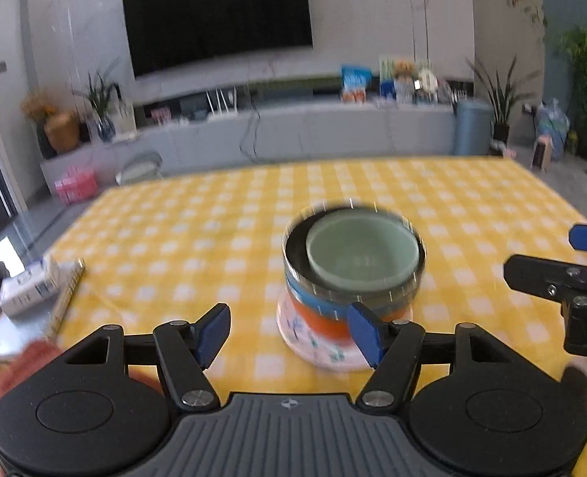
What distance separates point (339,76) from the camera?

Roughly 1.83 metres.

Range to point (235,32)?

Roughly 1.58 metres.

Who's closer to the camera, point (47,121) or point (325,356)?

Point (325,356).

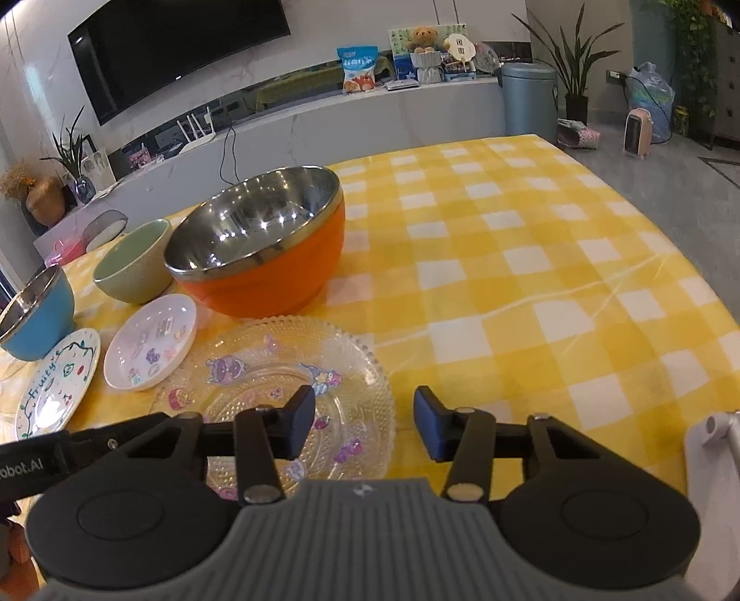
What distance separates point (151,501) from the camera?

Roughly 0.05 metres.

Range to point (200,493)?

Roughly 0.05 metres.

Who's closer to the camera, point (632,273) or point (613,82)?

Point (632,273).

